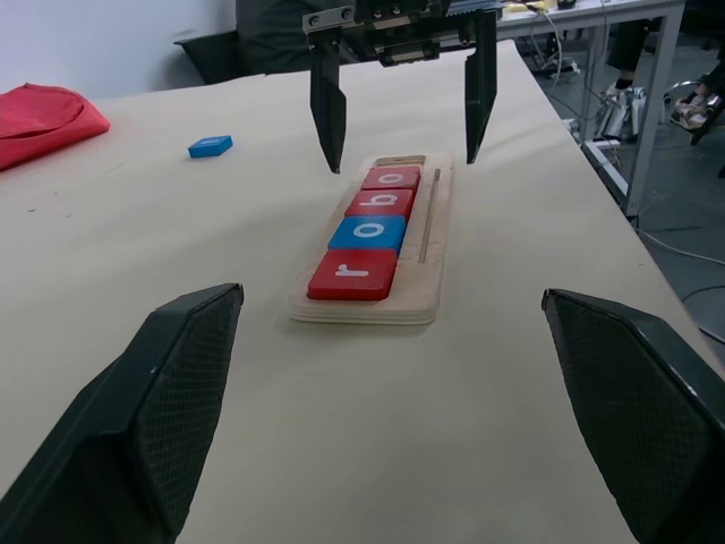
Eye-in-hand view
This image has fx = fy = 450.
- What is the distance between the camera and the spot at pixel 506,141?
- The camera is 28.7cm from the spot at pixel 506,141.
- Work out whether the spot at pixel 645,519 or the spot at pixel 568,16 is the more distant one.
- The spot at pixel 568,16, I'd say.
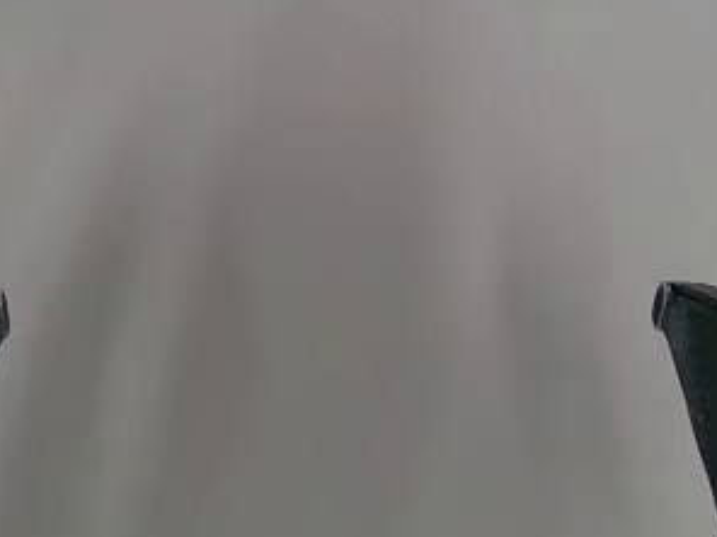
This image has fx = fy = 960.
- What is the distance between the camera and the spot at pixel 194,168?
- The camera is 21.7cm from the spot at pixel 194,168.
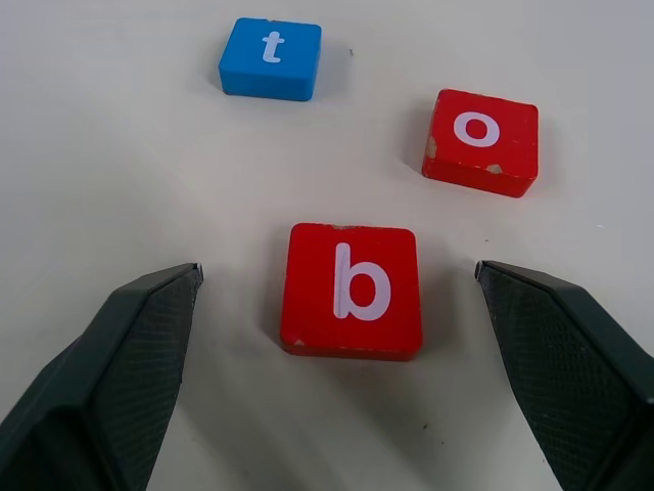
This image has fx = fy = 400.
- What is the distance between the camera and the spot at pixel 400,171?
- The camera is 11.9cm from the spot at pixel 400,171.
